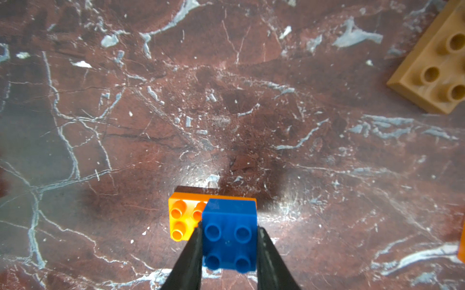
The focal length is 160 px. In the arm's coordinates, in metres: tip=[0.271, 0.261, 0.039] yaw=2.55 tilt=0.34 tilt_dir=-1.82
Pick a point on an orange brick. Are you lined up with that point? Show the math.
Orange brick: pixel (186, 204)
Where the gripper would land: (229, 235)
Offset right in the image: about -0.034 m
Offset up in the image: about 0.005 m
Image right, in the arm's axes = (cos(yaw), sin(yaw)) = (cos(2.55), sin(2.55)) = (-0.830, 0.558)
Image up, in the arm's axes = (-sin(yaw), cos(yaw)) = (-0.558, -0.830)
Move = offset right * image right + offset up * image up = -0.034 * (-0.830, 0.558) + 0.005 * (-0.558, -0.830) = (0.025, -0.023) m
New position = tip + move = (0.271, 0.261) + (0.025, -0.023) = (0.296, 0.238) m
Length of the move = sqrt(0.025^2 + (-0.023)^2) = 0.034 m
Lined up (within 0.02 m)? 0.034 >= 0.02, so no
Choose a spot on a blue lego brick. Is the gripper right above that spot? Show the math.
Blue lego brick: pixel (228, 216)
Where the gripper would land: (229, 235)
Offset right in the image: about -0.001 m
Offset up in the image: about 0.011 m
Image right, in the arm's axes = (cos(yaw), sin(yaw)) = (cos(2.55), sin(2.55)) = (-0.830, 0.558)
Image up, in the arm's axes = (-sin(yaw), cos(yaw)) = (-0.558, -0.830)
Move = offset right * image right + offset up * image up = -0.001 * (-0.830, 0.558) + 0.011 * (-0.558, -0.830) = (-0.005, -0.010) m
New position = tip + move = (0.271, 0.261) + (-0.005, -0.010) = (0.266, 0.251) m
Length of the move = sqrt((-0.005)^2 + (-0.010)^2) = 0.011 m
Lined up (within 0.02 m)? 0.011 < 0.02, so yes
